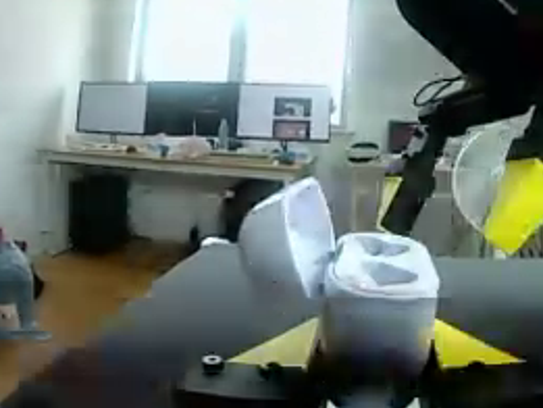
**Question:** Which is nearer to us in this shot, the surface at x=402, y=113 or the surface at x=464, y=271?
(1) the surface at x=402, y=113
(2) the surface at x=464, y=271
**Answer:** (2)

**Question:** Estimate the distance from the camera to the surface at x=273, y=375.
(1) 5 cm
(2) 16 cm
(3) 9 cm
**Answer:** (3)

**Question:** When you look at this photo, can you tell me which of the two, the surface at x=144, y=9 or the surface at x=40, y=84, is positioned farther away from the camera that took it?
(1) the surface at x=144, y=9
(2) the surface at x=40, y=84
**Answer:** (1)

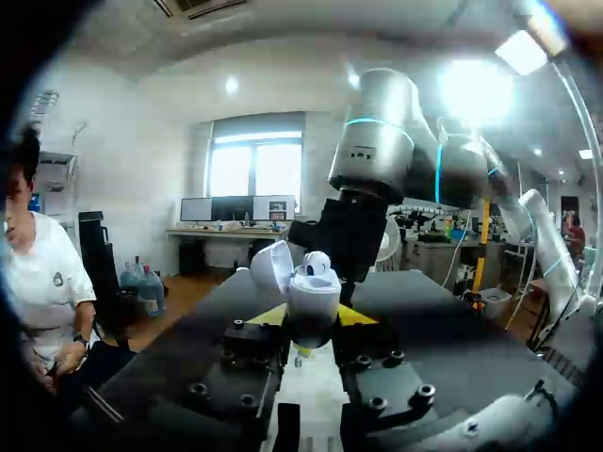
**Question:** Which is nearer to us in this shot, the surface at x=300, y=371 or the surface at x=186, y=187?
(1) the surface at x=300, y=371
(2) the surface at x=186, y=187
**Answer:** (1)

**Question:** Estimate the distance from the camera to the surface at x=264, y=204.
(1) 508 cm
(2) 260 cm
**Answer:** (2)

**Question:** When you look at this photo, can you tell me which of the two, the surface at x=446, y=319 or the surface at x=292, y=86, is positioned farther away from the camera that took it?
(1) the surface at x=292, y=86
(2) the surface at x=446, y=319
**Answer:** (1)

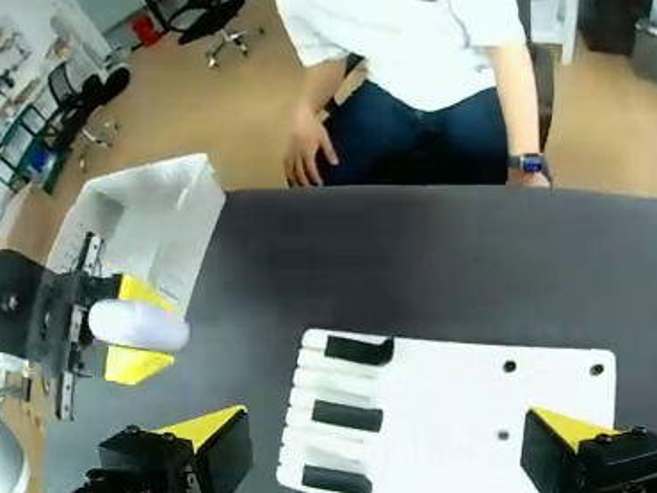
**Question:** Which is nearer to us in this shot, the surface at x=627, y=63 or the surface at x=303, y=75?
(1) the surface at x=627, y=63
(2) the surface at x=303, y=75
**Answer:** (1)

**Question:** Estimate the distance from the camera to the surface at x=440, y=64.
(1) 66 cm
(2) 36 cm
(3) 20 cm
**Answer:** (1)

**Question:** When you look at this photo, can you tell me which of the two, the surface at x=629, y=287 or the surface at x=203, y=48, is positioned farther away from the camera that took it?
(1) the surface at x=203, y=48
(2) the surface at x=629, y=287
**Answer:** (1)

